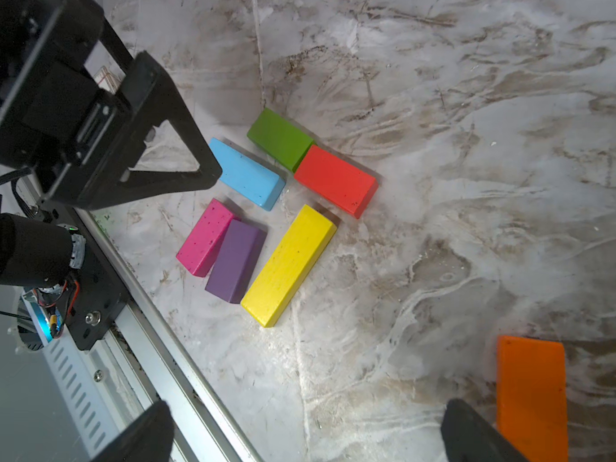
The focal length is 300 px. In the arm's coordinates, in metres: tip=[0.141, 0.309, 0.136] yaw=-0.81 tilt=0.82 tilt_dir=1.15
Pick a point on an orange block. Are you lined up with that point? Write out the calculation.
Orange block: pixel (531, 396)
Going straight down, the gripper lands at: (378, 374)
Offset right in the picture ≈ 0.081 m
Offset up in the picture ≈ -0.006 m
Picture right, in the arm's axes = (cos(yaw), sin(yaw)) = (cos(-0.81), sin(-0.81)) = (0.689, -0.724)
Picture up, in the arm's axes = (-sin(yaw), cos(yaw)) = (0.724, 0.689)
Move = offset right × picture right + offset up × picture up = 0.081 × (0.689, -0.724) + (-0.006) × (0.724, 0.689) = (0.051, -0.063) m
Target = tip + move = (0.141, 0.309) + (0.051, -0.063) = (0.192, 0.246) m
Length of the move = √(0.051² + (-0.063)²) = 0.081 m
Lined up (within 0.02 m)? 0.081 ≥ 0.02, so no
